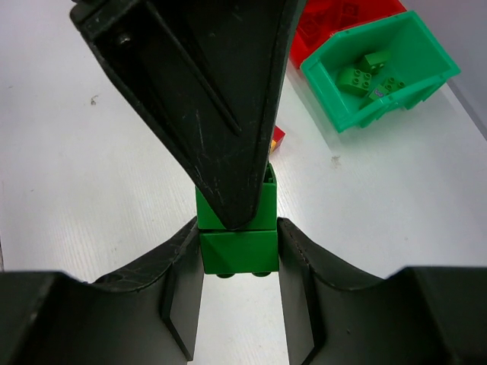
Distance of the green bin from the lens? 440 mm
What size is the green brick at pixel 249,251 along its longest edge? 31 mm
Now find how far the green bin at pixel 418,62 is from the green brick at pixel 249,251. 458 mm
